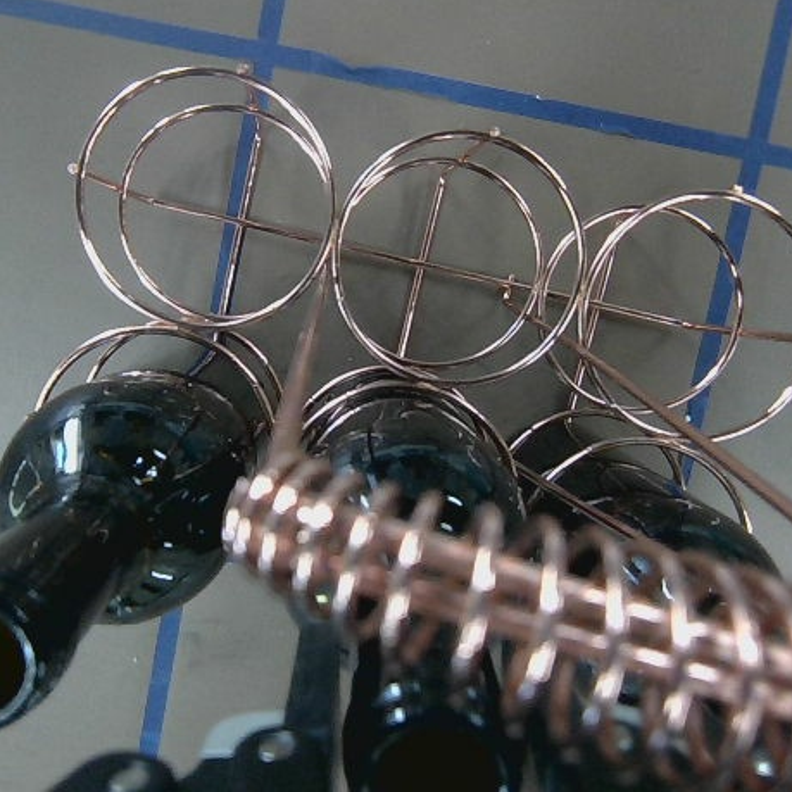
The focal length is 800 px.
How far away from the fingertips is the bottle seen at (x=118, y=477)?
91 millimeters.
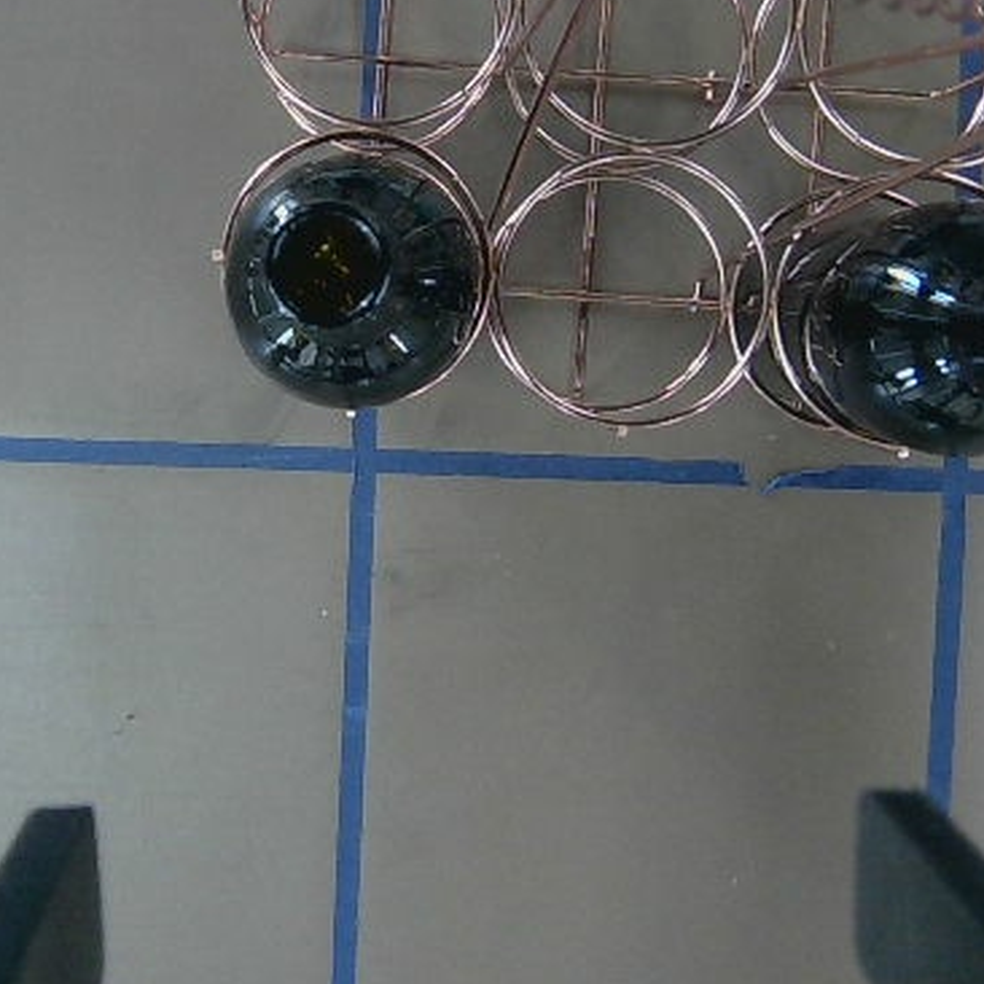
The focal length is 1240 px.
How far away from the fingertips is the bottle seen at (x=947, y=326)?
218 millimeters.
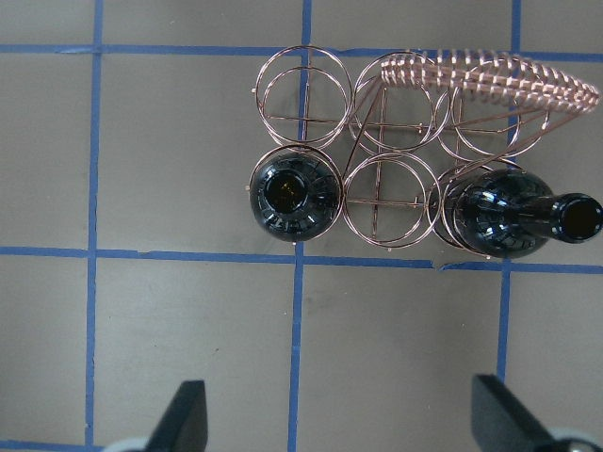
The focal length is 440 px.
How far away from the fingertips is the bottle seen at (x=501, y=212)?
219 millimeters.
